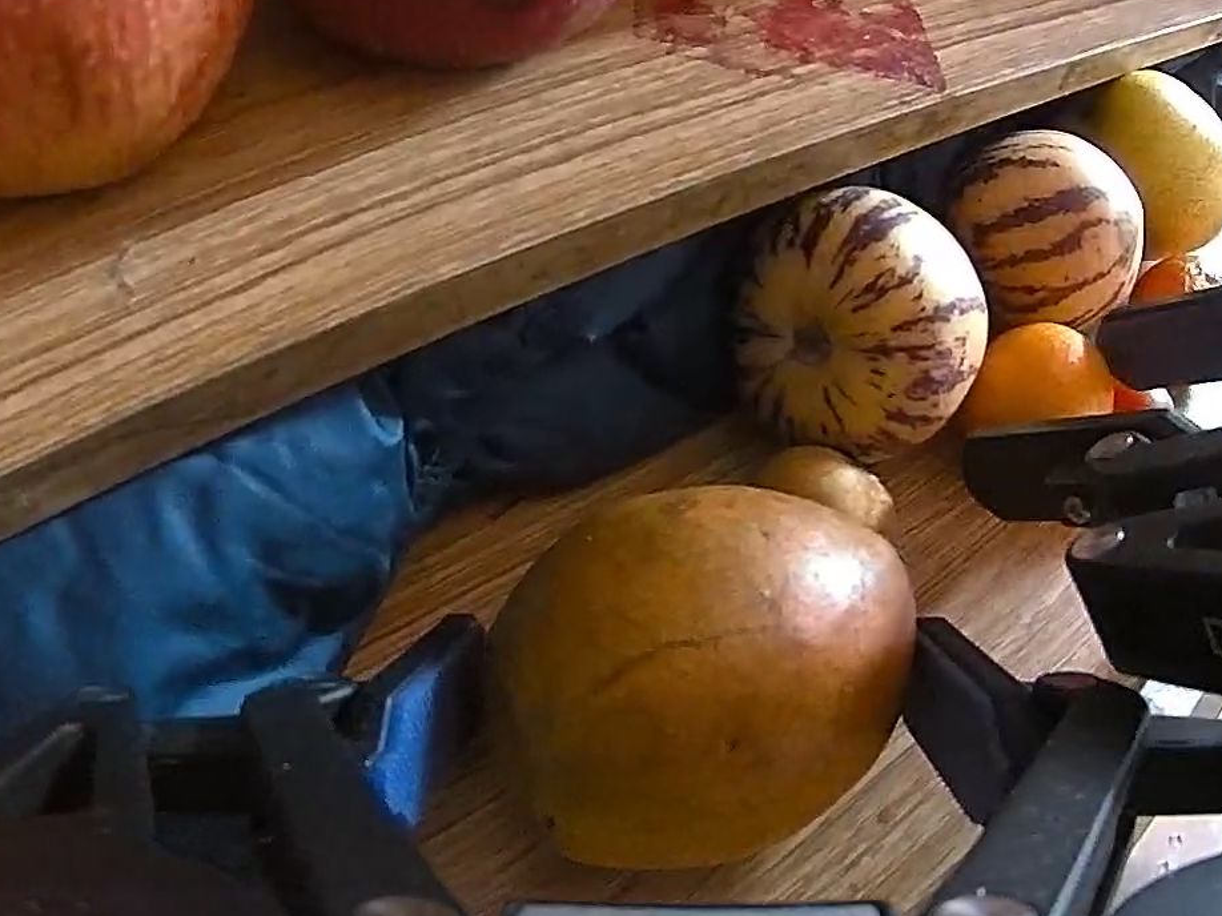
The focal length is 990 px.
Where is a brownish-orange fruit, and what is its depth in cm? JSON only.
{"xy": [699, 666], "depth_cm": 11.2}
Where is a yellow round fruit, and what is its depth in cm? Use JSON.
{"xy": [1150, 119], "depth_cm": 23.0}
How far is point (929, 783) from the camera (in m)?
0.162
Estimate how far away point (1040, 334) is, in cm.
19.8
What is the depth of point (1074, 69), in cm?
21.0
